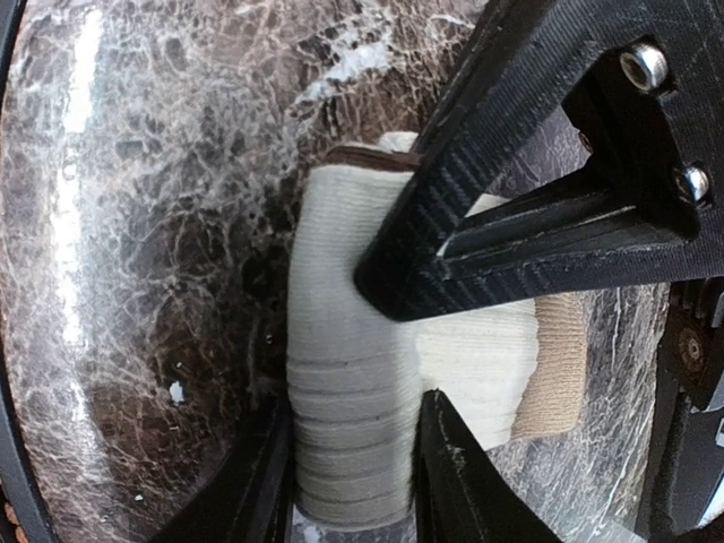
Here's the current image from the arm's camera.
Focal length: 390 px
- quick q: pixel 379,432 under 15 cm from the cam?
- yes
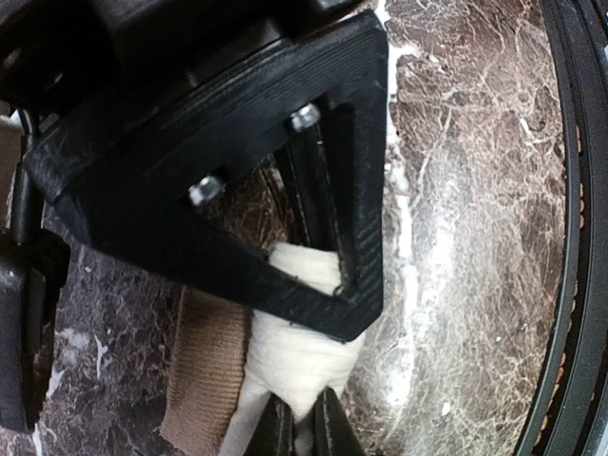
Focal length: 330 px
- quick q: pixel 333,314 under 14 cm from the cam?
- yes
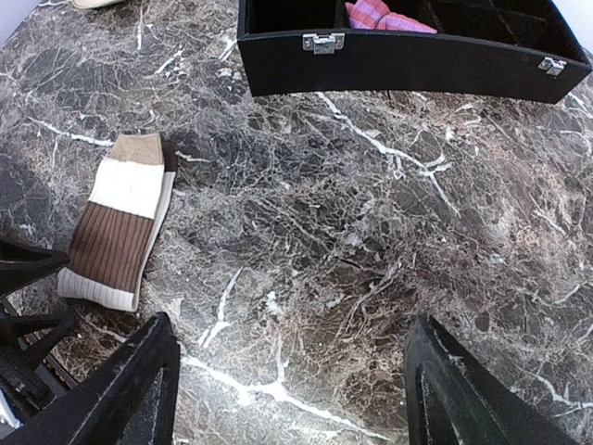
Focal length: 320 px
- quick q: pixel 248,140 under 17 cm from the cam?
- no
